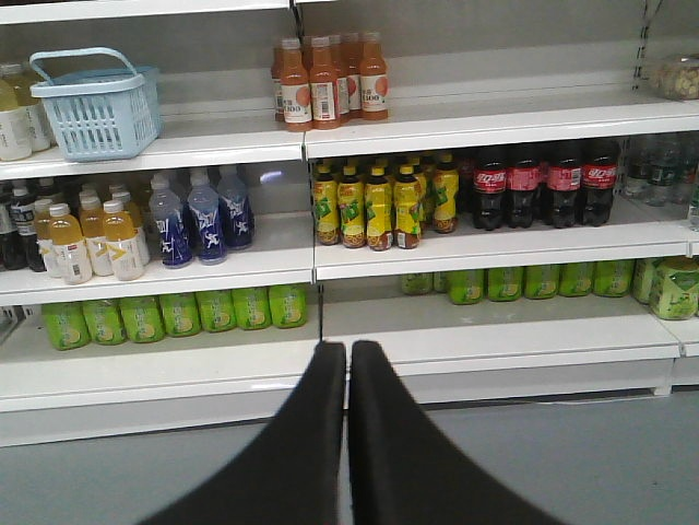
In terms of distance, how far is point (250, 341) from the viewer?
1446 mm

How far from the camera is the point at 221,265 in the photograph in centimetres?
131.3

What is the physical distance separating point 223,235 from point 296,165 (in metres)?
0.32

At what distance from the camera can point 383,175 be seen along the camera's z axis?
4.173 feet

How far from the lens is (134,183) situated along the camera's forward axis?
135.5cm

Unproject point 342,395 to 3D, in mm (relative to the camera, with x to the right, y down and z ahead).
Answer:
(-1, 26, 92)

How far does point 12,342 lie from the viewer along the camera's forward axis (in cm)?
148.9

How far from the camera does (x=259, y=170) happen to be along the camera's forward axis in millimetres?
1521

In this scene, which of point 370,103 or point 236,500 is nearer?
point 236,500

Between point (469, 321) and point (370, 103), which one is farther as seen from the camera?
point (469, 321)

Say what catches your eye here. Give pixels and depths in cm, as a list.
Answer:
- basket [104, 121]: 106.5 cm

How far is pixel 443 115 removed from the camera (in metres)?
1.31

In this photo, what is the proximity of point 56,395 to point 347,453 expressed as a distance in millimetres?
1416

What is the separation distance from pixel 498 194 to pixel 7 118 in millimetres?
1107

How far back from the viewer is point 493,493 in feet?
0.21

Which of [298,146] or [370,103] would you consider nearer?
[298,146]

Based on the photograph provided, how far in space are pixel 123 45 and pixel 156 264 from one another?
56.0cm

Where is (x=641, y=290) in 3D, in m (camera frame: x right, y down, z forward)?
(0.789, 0.123, 1.482)
